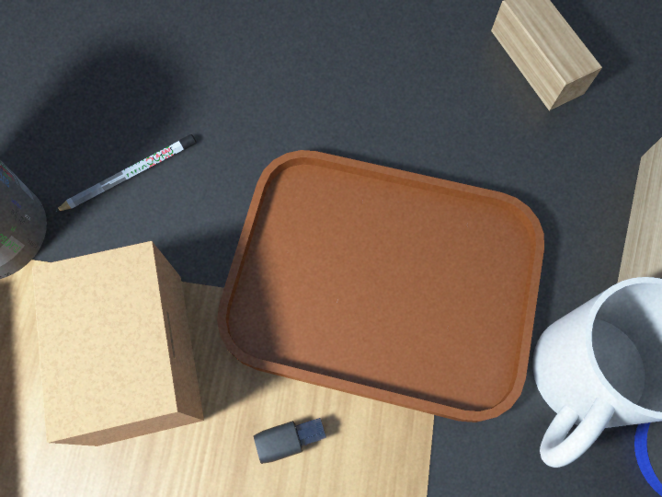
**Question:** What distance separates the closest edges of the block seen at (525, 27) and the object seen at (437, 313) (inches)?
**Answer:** 3.1

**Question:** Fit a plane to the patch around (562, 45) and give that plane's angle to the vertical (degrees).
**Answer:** 90

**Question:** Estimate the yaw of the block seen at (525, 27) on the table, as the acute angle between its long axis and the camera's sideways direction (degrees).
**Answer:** 62

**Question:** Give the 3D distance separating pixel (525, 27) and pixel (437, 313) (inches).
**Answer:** 8.0

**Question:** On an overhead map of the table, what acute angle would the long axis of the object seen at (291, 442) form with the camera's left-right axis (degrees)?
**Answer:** 18

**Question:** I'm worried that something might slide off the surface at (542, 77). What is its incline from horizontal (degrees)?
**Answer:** 90

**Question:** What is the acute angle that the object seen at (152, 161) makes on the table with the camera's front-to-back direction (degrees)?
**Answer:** 58

